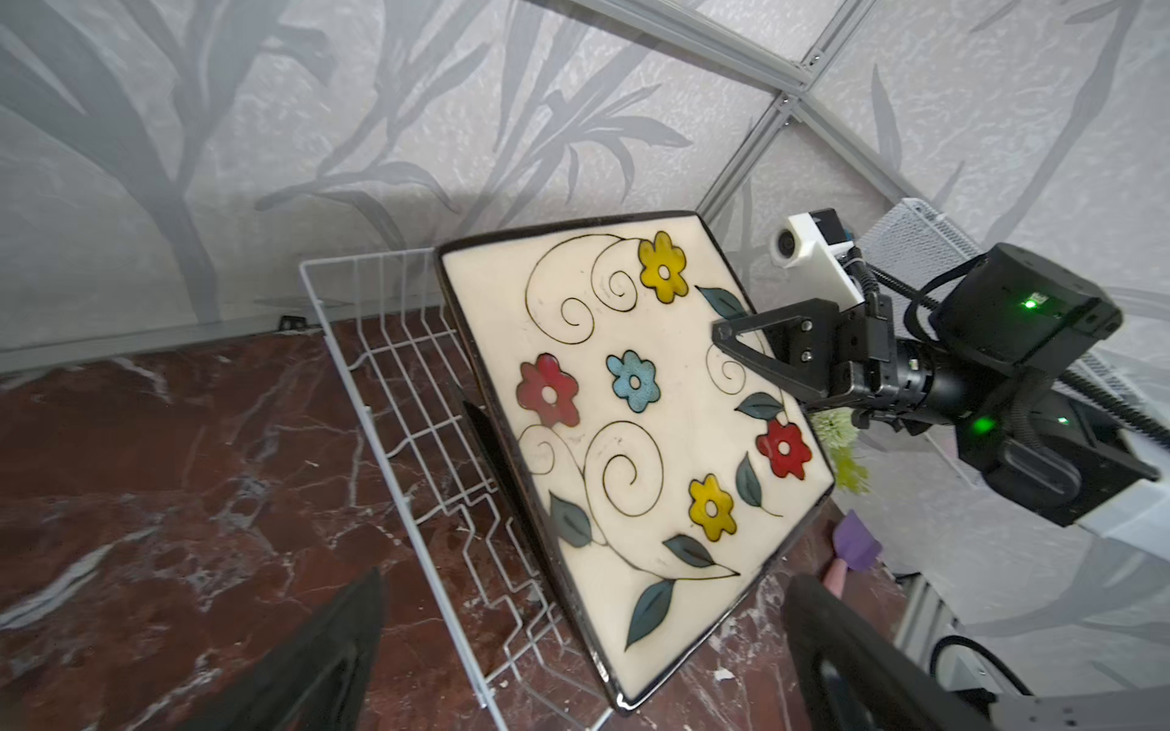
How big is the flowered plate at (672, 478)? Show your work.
Physical span ~ 21.3 cm
Opposite edges: (544, 226), (731, 609)
Span in the image = sqrt((731 - 544)**2 + (609 - 226)**2) = 426 px
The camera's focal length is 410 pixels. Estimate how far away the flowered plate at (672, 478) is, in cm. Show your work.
Depth = focal length * physical span / span in the image = 410 * 21.3 / 426 = 20.5 cm
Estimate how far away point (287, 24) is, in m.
0.311
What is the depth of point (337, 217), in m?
0.450
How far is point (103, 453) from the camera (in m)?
0.345
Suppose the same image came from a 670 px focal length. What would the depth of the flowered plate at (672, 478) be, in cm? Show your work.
Depth = focal length * physical span / span in the image = 670 * 21.3 / 426 = 33.5 cm
